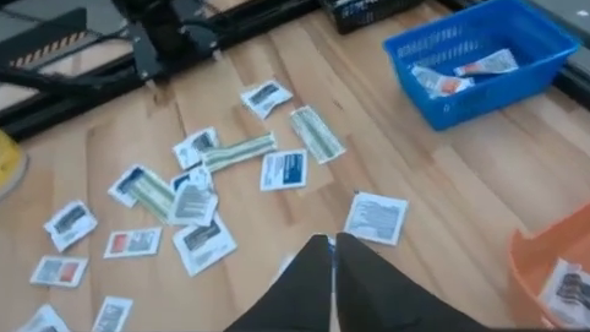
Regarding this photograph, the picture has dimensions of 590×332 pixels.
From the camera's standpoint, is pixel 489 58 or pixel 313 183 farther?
pixel 489 58

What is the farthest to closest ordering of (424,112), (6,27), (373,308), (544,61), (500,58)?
(6,27) > (500,58) > (424,112) > (544,61) > (373,308)

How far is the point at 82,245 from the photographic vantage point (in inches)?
16.90

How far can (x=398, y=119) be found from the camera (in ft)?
1.436

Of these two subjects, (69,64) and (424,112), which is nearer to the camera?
(424,112)

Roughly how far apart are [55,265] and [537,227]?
0.475 meters

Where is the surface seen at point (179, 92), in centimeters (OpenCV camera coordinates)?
(-16.3, -10.3, 56.1)

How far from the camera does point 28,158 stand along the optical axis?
0.549 m

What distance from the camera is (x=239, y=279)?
36.2cm

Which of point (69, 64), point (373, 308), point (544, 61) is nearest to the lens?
point (373, 308)

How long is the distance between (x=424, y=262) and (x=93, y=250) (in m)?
0.339

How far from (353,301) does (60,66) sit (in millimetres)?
761

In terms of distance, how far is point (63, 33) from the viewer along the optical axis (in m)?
2.655

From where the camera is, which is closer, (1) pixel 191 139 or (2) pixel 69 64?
(1) pixel 191 139

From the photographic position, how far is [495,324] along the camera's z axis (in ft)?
0.952

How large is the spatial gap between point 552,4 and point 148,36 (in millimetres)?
1885

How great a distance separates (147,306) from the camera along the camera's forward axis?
1.201 ft

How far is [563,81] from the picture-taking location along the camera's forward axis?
40.2 centimetres

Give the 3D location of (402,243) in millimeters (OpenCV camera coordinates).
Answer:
(95, 68, 348)

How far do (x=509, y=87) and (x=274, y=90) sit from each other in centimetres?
26.9

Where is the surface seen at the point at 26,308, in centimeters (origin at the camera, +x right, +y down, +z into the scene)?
(-27.5, 14.5, 39.6)

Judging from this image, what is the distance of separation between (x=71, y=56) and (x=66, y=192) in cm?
32.5

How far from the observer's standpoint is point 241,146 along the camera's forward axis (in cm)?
46.6
